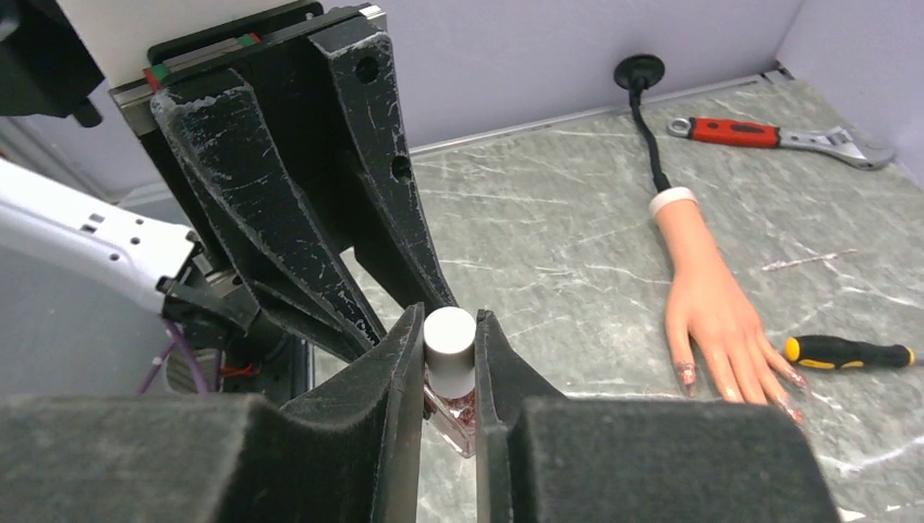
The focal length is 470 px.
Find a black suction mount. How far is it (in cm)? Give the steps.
Location: (640, 70)
Opposite edges: (614, 72), (664, 72)
Apparent span = 664 - 614 = 50 px
True span ~ 6.6 cm
Depth = focal length * true span / apparent span = 470 * 6.6 / 50 = 62.0 cm
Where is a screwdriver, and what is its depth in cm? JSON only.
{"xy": [816, 351], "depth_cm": 41.6}
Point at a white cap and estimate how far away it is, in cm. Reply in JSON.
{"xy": [450, 321], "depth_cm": 13.5}
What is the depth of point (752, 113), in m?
0.636
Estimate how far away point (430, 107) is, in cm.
65.6
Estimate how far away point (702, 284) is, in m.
0.456
